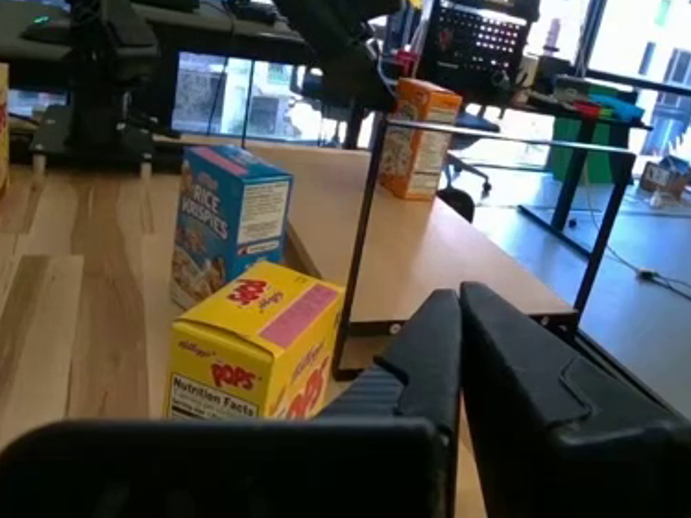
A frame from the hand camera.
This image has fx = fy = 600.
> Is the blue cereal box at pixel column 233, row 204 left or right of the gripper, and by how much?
The side offset from the fingertips to the blue cereal box at pixel column 233, row 204 works out to 124 millimetres left.
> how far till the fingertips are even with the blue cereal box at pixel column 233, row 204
Counting only the direction the gripper points, the blue cereal box at pixel column 233, row 204 is ahead of the jaw tips by 273 millimetres.
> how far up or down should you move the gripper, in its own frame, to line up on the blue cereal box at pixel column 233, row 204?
For the arm to point straight at the blue cereal box at pixel column 233, row 204, its up/down shift in the tool frame is 85 millimetres down.
